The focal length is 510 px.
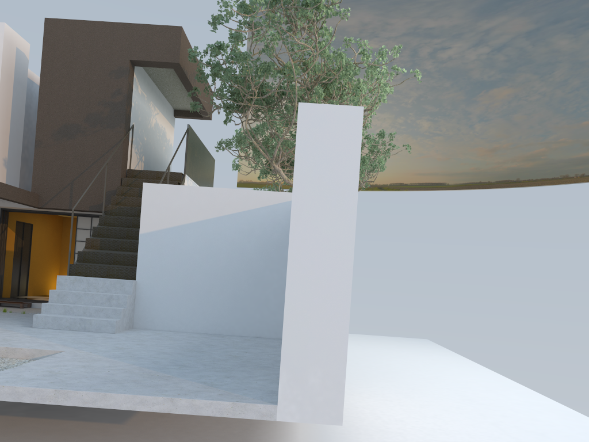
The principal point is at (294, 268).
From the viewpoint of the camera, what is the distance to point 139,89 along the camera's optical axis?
10717 mm

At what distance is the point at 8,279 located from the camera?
36.6 feet

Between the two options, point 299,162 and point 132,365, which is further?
point 132,365

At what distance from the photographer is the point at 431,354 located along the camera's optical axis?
1281 cm

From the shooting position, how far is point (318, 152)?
3.76m

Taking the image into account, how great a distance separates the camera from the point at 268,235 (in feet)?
25.6

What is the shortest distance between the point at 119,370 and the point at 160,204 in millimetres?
3781

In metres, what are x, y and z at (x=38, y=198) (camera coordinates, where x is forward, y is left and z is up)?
(10.00, 5.03, 1.39)

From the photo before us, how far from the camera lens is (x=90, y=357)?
511 cm

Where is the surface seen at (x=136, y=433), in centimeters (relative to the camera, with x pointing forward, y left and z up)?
(518, 162, -168)

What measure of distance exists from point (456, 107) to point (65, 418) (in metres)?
18.4

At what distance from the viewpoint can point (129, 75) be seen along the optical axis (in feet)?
33.1

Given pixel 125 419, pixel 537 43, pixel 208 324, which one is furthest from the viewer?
pixel 537 43

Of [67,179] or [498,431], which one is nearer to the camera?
[498,431]

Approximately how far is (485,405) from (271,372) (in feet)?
13.5

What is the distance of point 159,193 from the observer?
308 inches

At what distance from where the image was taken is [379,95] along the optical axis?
27.7 ft

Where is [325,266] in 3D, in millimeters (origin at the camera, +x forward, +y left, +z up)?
(3745, -231, 17)

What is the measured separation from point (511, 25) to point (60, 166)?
16863 millimetres

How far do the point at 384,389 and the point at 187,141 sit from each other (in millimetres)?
6280

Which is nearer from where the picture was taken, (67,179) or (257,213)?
(257,213)

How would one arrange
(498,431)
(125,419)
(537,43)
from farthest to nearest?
(537,43) → (498,431) → (125,419)

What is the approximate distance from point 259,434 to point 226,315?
266 centimetres
